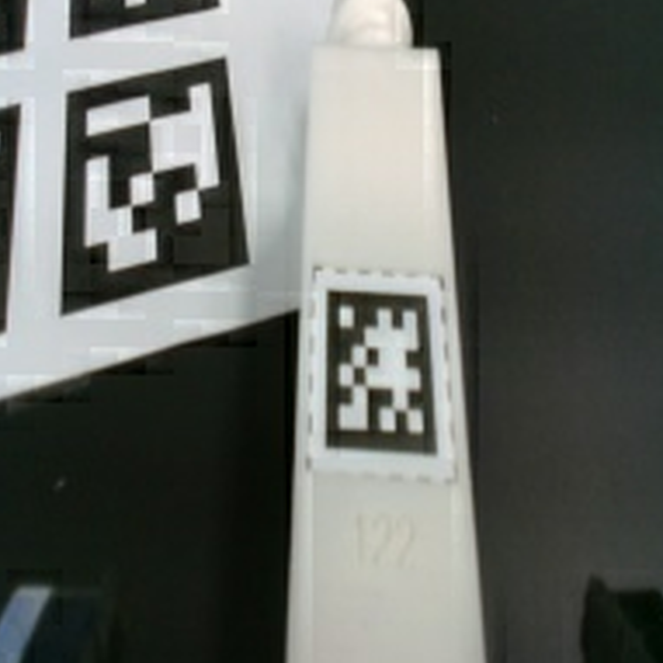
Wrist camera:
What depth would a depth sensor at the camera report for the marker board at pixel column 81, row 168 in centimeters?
16 cm

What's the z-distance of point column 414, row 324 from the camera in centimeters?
11 cm

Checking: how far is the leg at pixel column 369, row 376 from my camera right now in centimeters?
10 cm

